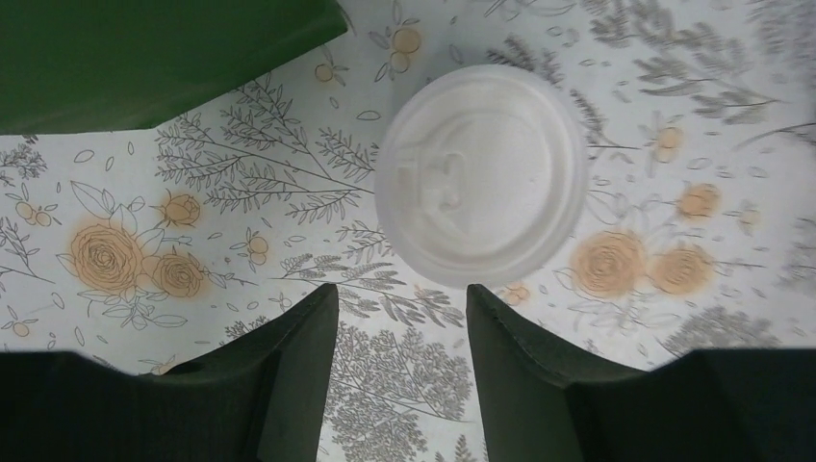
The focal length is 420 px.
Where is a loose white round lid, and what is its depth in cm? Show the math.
Location: (481, 174)
Edge pixels: (376, 178), (587, 172)
Span in the image = sqrt((587 - 376)**2 + (178 - 172)**2) = 211 px
Actual span ~ 9.3 cm
Depth = focal length * actual span / span in the image = 420 * 9.3 / 211 = 18.5 cm
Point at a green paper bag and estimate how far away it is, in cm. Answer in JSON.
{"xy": [144, 58], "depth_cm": 12.4}
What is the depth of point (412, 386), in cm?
25.2
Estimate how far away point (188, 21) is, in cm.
11.4
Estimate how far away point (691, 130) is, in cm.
20.4
